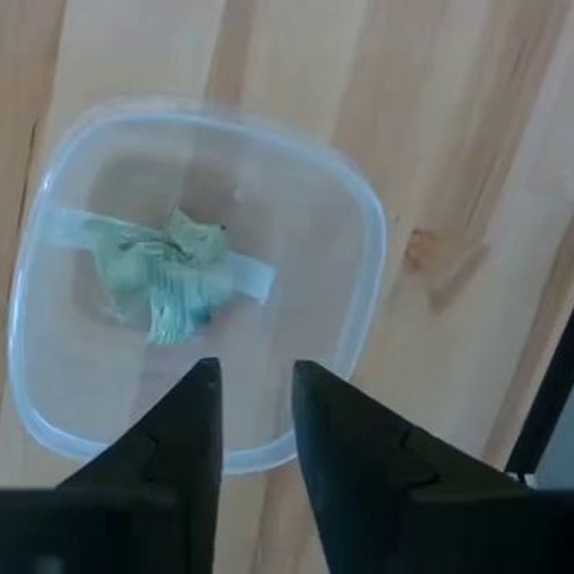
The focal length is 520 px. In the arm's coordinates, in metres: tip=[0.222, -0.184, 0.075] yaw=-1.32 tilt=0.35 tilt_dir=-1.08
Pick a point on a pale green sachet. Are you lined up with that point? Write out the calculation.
Pale green sachet: pixel (163, 268)
Where the gripper would land: (177, 301)
Offset right in the picture ≈ -0.004 m
Offset up in the picture ≈ 0.011 m
Picture right, in the arm's axes = (cos(yaw), sin(yaw)) = (cos(-1.32), sin(-1.32)) = (0.248, -0.969)
Picture up, in the arm's axes = (-sin(yaw), cos(yaw)) = (0.969, 0.248)
Move = offset right · picture right + offset up · picture up = -0.004 · (0.248, -0.969) + 0.011 · (0.969, 0.248) = (0.010, 0.007) m
New position = tip + move = (0.222, -0.184) + (0.010, 0.007) = (0.232, -0.177) m
Length of the move = √(0.010² + 0.007²) = 0.012 m
Lined up (within 0.02 m)? 0.012 < 0.02, so yes
